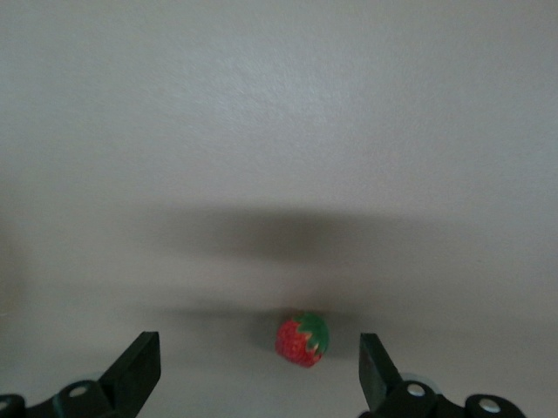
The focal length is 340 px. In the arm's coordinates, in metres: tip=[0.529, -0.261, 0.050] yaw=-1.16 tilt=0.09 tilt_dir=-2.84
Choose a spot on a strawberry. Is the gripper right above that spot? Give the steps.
Strawberry: pixel (302, 337)
Where the gripper would land: (266, 292)
Gap right in the image ≈ 0.022 m
Gap up in the image ≈ -0.017 m
Image right, in the arm's axes = (cos(yaw), sin(yaw)) = (cos(-1.16), sin(-1.16)) = (0.399, -0.917)
Image up, in the arm's axes = (-sin(yaw), cos(yaw)) = (0.917, 0.399)
Move = gap right · image right + gap up · image up = 0.022 · (0.399, -0.917) + (-0.017) · (0.917, 0.399) = (-0.007, -0.027) m
Goal = tip + move = (0.529, -0.261) + (-0.007, -0.027) = (0.522, -0.288) m
Distance to move = √((-0.007)² + (-0.027)²) = 0.028 m
Lined up (within 0.02 m)? 0.028 ≥ 0.02, so no
